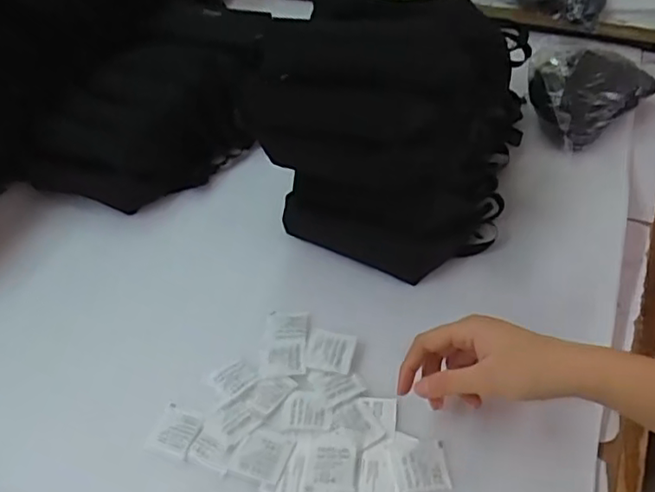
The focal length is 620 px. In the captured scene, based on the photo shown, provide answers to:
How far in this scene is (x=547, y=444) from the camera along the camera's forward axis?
1.568 feet

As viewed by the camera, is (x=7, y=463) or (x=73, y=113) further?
(x=73, y=113)

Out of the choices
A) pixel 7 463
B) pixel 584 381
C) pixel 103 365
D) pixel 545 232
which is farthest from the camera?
pixel 545 232

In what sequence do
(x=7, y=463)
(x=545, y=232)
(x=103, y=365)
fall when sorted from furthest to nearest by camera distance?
(x=545, y=232), (x=103, y=365), (x=7, y=463)

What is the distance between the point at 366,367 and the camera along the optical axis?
0.552 m

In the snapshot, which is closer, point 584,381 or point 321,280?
point 584,381

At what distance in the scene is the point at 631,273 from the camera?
0.603 metres

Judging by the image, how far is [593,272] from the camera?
2.090 ft

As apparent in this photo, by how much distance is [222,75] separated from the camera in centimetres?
72.1

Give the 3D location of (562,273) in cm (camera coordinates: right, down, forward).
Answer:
(23.8, 2.8, 63.0)

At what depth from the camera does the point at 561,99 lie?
0.700m

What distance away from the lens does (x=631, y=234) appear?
63.3 cm

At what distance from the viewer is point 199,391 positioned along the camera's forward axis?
542 millimetres

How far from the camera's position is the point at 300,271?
0.622 m

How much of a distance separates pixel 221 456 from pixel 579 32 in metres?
0.710

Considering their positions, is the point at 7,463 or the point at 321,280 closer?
the point at 7,463

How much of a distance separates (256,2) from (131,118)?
373 millimetres

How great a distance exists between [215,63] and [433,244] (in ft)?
1.121

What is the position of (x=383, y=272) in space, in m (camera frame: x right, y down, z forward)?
(0.055, 0.026, 0.606)

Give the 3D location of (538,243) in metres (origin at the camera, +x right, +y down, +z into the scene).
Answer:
(0.217, -0.003, 0.642)

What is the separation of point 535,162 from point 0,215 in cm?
61.1

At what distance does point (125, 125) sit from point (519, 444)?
1.707ft

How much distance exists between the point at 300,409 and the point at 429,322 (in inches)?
5.99
